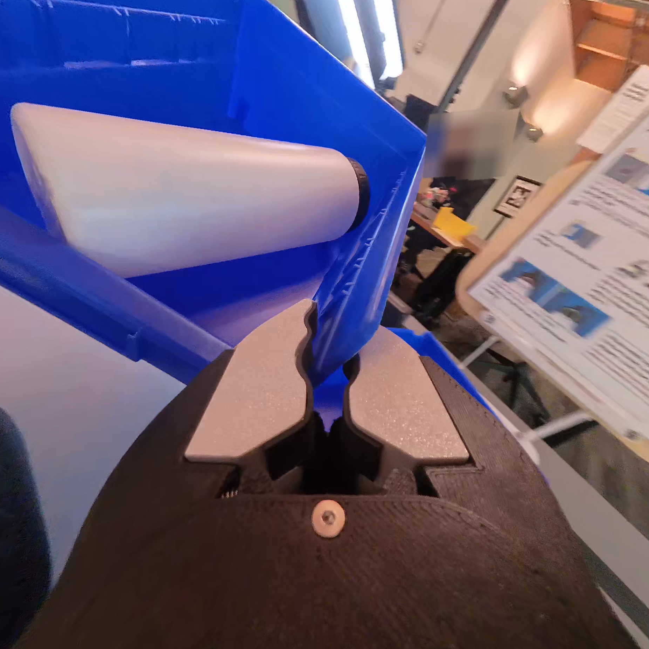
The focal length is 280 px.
Query: Between pixel column 118, row 515 and pixel column 625, row 278, which is further from where the shot was taken? Tell me briefly.
Result: That would be pixel column 625, row 278.
Query: Nearer to camera: pixel column 576, row 407, or pixel column 627, row 424? Tell me briefly.
Result: Pixel column 627, row 424 is nearer the lens.
Query: Which is closer to the camera if you compare pixel column 413, row 397 and pixel column 550, row 33? Tell me briefly.
Result: The nearer one is pixel column 413, row 397.
Query: What's the distance to pixel column 481, row 475 from the camera position? Tell me briefly.
Result: 6.1 centimeters or so.
